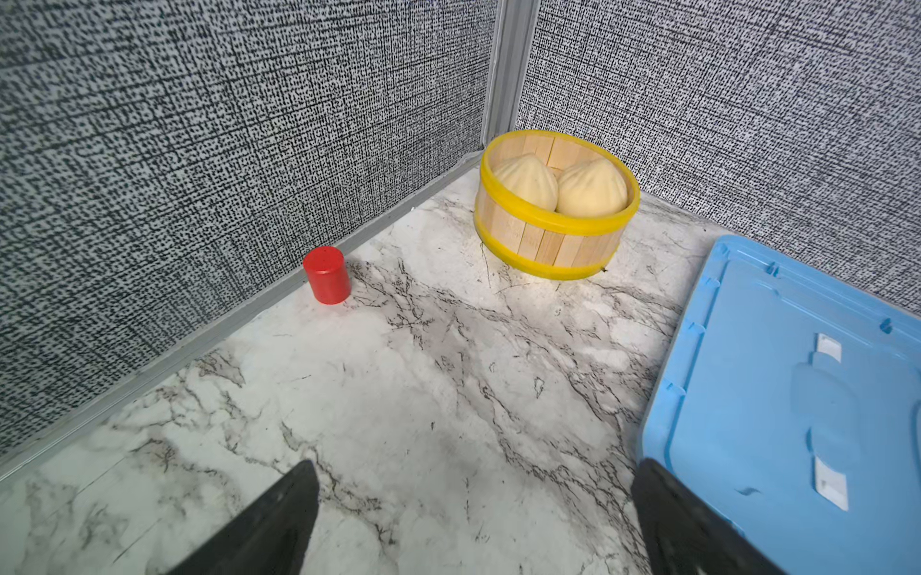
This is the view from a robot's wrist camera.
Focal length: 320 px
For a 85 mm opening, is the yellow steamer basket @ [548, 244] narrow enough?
No.
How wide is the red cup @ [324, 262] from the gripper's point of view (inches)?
Maybe 1.1 in.
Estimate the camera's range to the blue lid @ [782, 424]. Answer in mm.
246 mm from the camera.
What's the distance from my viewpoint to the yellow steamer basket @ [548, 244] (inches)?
About 11.5 in.
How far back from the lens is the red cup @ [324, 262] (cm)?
The red cup @ [324, 262] sits about 24.8 cm away.
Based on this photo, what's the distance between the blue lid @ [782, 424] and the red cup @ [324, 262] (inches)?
I get 14.6 in.
